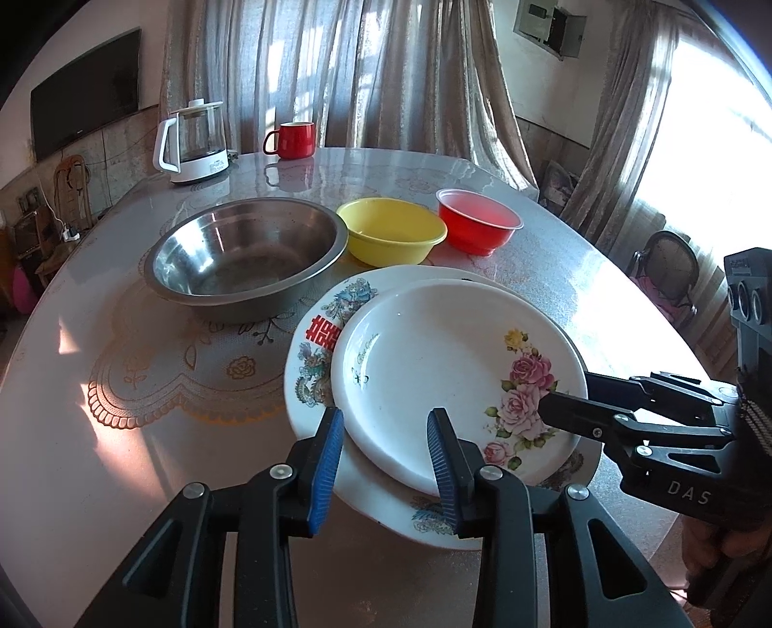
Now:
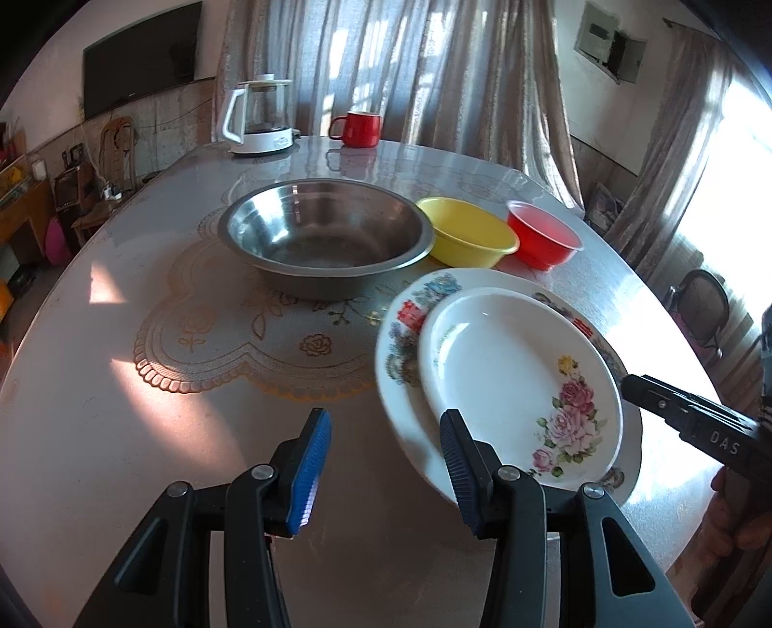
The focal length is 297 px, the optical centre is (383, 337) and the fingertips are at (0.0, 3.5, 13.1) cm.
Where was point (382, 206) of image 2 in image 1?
[301, 218]
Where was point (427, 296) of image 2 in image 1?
[338, 308]
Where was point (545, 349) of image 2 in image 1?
[478, 335]
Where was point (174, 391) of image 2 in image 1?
[122, 428]
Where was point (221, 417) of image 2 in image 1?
[164, 447]
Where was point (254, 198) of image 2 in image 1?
[176, 233]
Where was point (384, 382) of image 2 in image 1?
[294, 408]
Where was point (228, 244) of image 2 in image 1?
[153, 286]
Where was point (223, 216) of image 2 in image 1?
[147, 258]
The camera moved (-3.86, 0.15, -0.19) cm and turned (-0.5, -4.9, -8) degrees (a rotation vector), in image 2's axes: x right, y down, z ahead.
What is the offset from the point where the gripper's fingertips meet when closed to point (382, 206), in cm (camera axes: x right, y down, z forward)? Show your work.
Same point in image 1: (301, 218)
Lens distortion: too large to triangulate
Estimated depth ≈ 26.8 cm
Right of the camera ≈ -0.1 cm
Down from the camera ≈ -12.7 cm
From the fingertips = (right, down, depth) - fingertips = (-0.1, -12.7, 26.8) - (0.0, 3.5, 13.1) = (-0.1, -16.2, 13.7) cm
Between the fingers? no
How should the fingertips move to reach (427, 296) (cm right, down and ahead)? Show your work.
Same point in image 1: (338, 308)
Lens distortion: small
Without the rotation = (338, 308) rotated by (0.5, 4.9, 8) degrees = (368, 301)
Shift in x = 368 - 427 = -59 px
Pixels from centre = 368 - 383 = -15 px
Depth = (focal length · move right - pixels from centre · move ahead) / shift = (297 · (-3.86) - (-15) · (-0.19)) / (-59) = (-1146.42 - 2.85) / (-59) = -1149.27 / (-59) = 19.5 cm
Right of the camera = (x - centre x) · depth / focal length = (427 - 383) · 19.5 / 297 = 2.9 cm
Down from the camera = (y - centre y) · depth / focal length = (296 - 337) · 19.5 / 297 = -2.7 cm
From the fingertips = (right, down, depth) - fingertips = (2.9, -2.7, 19.5) - (0.0, 3.5, 13.1) = (2.9, -6.2, 6.4) cm
Between the fingers? no
